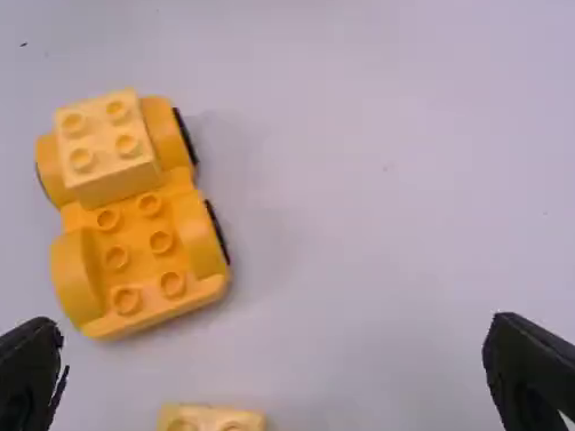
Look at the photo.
Prompt: tool tip to the yellow block at pixel (183, 425), in tool frame
Response: 28 mm to the left, 53 mm down and 17 mm forward

Prompt: how far is the hand from the black wheel at pixel (177, 114) at the finger tips
Response: Around 118 mm

Prompt: How far to the left or right of where the gripper is pointing is the yellow brick at pixel (106, 157)?
Response: 60 mm to the left

Prompt: How far away along the pointing direction is the yellow brick at pixel (106, 157) from the gripper fingertips?
Response: Around 77 mm

